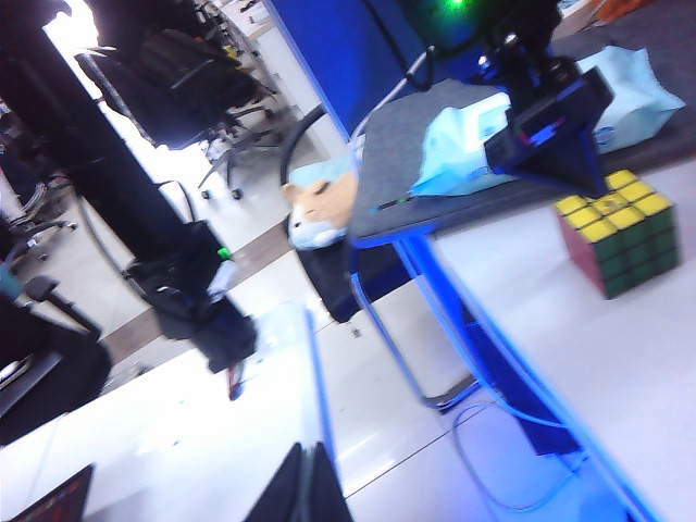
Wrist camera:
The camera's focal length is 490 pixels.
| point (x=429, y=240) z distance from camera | 51.6 centimeters |
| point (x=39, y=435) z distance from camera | 62.4 centimeters |
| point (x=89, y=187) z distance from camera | 38.0 centimeters |
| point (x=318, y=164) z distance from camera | 138.9 centimeters |
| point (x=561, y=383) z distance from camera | 33.6 centimeters |
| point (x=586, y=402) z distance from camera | 31.8 centimeters |
